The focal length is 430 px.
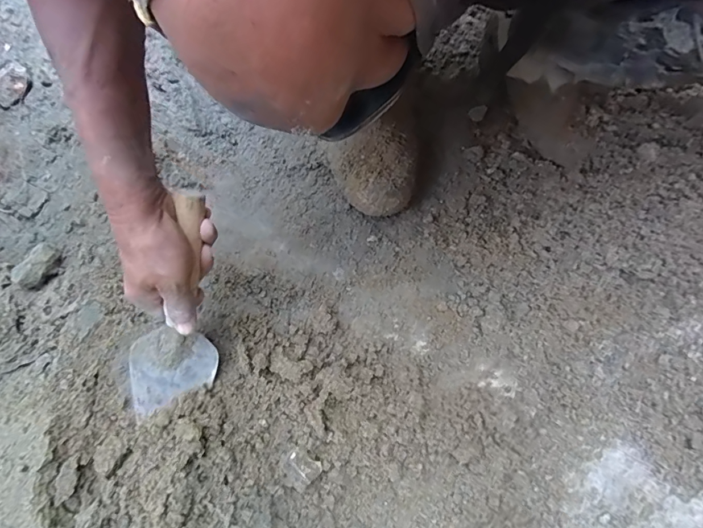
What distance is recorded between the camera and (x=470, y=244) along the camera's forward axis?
52.8cm

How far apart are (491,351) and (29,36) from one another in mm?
737

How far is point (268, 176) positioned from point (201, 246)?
0.197 metres

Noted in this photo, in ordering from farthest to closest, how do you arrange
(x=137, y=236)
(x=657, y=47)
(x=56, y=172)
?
(x=56, y=172)
(x=657, y=47)
(x=137, y=236)

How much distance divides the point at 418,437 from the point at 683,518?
0.926ft

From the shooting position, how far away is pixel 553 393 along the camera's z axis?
0.492 metres

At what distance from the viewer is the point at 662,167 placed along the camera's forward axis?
0.469 meters

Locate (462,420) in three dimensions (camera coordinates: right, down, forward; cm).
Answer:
(12.5, 17.7, 48.5)

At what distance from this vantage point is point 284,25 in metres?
0.163

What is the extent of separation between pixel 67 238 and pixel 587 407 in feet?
2.049

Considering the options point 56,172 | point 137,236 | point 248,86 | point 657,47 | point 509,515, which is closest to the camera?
point 248,86

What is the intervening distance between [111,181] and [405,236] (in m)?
0.337

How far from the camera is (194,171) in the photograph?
55.4cm

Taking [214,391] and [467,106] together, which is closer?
[214,391]

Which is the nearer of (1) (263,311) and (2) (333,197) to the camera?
(1) (263,311)

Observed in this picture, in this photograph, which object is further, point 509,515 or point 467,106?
point 467,106

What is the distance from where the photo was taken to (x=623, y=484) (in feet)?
1.534

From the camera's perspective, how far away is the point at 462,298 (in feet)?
1.711

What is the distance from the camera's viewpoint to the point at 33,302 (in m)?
0.458

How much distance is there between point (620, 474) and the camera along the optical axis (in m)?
0.469

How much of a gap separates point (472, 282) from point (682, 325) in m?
0.226

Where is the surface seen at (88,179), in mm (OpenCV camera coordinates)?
(-320, -103, 509)

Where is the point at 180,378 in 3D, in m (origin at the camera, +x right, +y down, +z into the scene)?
(-0.182, 0.121, 0.443)
